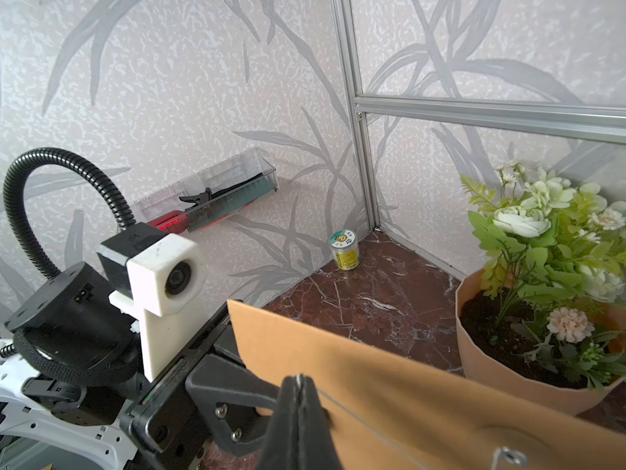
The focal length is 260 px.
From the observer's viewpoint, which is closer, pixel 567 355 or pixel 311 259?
pixel 567 355

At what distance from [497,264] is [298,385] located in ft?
1.588

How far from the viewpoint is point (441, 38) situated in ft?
1.611

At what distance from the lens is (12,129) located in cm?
43.0

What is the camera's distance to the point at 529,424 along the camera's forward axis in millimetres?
89

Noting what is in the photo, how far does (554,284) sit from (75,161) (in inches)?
20.61

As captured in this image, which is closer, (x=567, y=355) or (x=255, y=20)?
(x=567, y=355)

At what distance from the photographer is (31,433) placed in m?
0.328

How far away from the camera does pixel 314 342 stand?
11.2cm

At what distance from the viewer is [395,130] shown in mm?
685

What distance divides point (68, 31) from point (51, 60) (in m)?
0.055

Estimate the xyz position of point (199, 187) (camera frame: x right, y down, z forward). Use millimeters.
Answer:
(-271, -106, 609)

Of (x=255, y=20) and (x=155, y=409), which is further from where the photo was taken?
(x=255, y=20)

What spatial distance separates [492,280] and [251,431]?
18.07 inches

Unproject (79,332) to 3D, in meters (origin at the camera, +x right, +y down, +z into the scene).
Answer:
(-0.163, 0.063, 0.172)

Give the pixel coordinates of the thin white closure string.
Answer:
(381,436)

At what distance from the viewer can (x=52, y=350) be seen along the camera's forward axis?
0.545ft

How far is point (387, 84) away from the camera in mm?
637
